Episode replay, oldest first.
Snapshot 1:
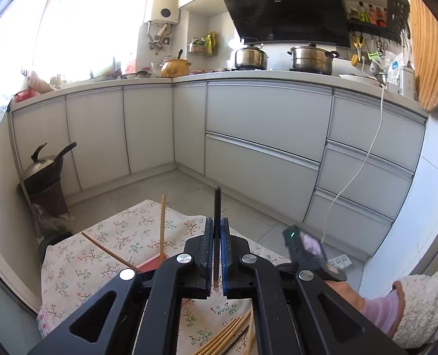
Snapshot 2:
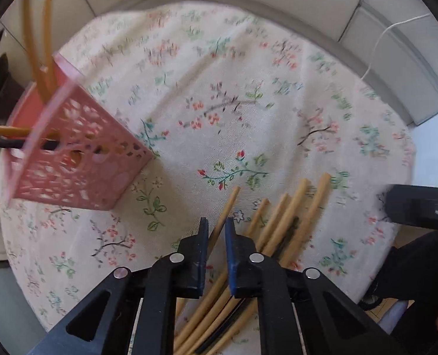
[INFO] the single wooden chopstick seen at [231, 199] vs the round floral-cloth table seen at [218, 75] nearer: single wooden chopstick
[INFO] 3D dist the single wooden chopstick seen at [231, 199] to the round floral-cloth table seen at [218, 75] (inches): 4.8
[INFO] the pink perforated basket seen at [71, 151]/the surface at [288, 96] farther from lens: surface at [288, 96]
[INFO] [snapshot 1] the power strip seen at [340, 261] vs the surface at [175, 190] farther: surface at [175, 190]
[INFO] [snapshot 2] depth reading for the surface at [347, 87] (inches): 6.1
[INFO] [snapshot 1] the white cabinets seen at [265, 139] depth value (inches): 33.5
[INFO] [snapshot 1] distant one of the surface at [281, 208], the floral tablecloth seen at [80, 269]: surface at [281, 208]
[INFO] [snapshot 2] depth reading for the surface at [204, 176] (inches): 5.6
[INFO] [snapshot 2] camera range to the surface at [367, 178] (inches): 5.3
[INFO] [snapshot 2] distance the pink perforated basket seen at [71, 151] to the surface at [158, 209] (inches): 3.3
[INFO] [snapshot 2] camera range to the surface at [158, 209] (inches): 5.4
